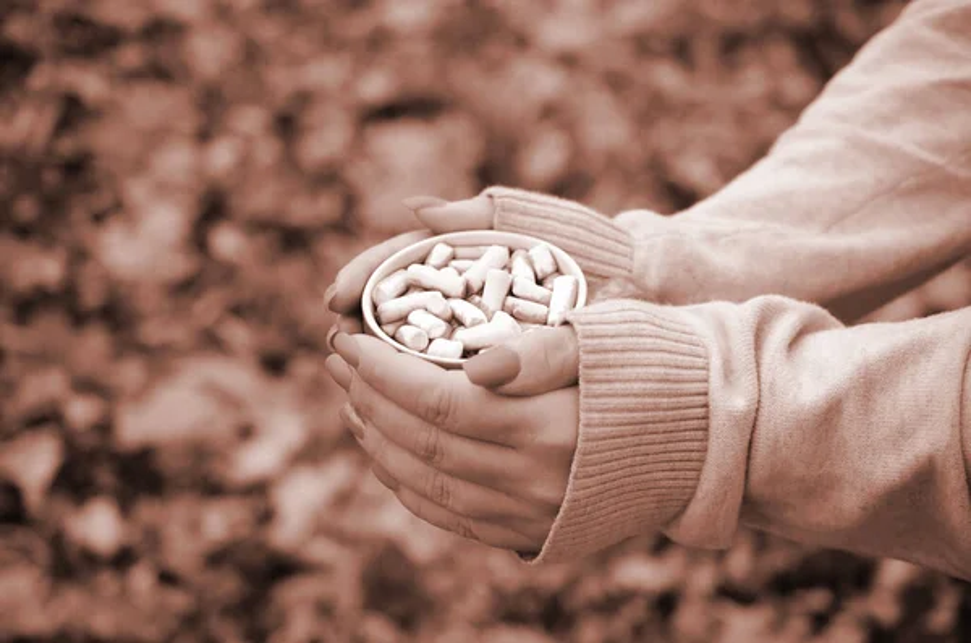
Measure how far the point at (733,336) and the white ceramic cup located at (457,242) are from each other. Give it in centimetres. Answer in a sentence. Going straight from the point at (733,336) to the white ceramic cup located at (457,242) covers 12.4 centimeters.
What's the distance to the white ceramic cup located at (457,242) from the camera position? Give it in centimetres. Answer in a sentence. The range from the camera to the white ceramic cup located at (457,242) is 51.1 centimeters.
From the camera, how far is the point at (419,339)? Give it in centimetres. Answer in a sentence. The point at (419,339) is at a depth of 46.3 centimeters.
